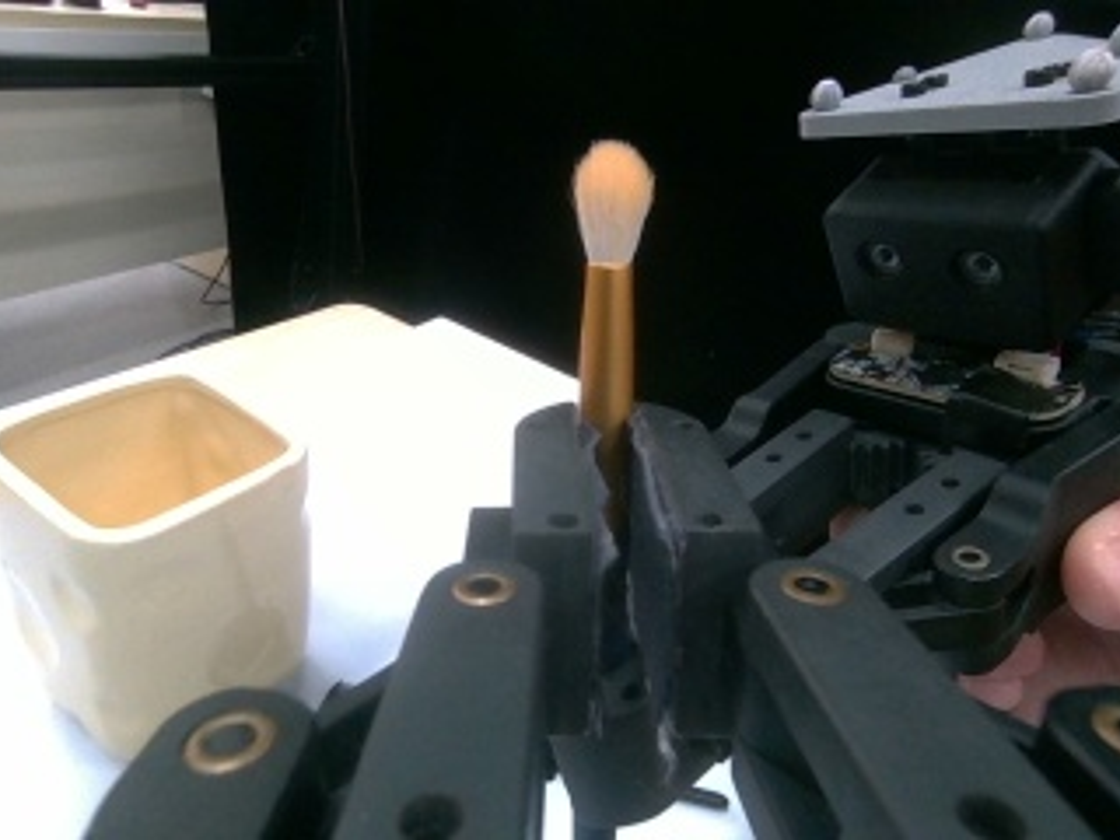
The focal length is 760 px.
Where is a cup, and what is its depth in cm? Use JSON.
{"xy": [148, 540], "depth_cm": 21.4}
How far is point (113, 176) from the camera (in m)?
1.47
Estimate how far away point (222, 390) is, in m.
0.28
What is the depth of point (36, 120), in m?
1.31
